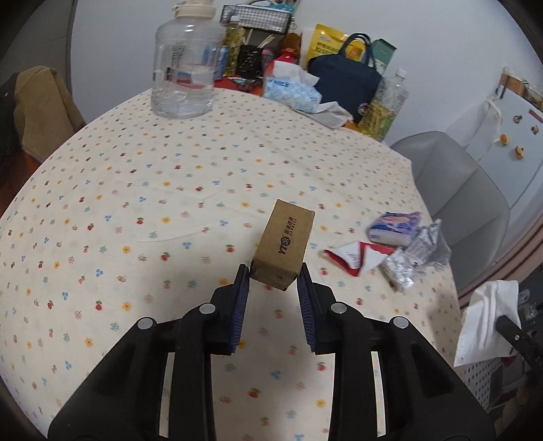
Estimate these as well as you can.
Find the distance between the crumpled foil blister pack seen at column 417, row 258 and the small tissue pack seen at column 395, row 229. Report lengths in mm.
Roughly 63 mm
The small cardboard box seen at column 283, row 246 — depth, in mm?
Roughly 113 mm
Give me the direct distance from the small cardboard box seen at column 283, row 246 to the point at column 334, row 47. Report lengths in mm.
Roughly 746 mm
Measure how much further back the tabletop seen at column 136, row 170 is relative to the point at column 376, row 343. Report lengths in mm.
Roughly 140 mm
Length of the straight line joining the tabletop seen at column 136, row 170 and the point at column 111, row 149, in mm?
Roughly 74 mm
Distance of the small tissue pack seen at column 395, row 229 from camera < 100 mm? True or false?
False
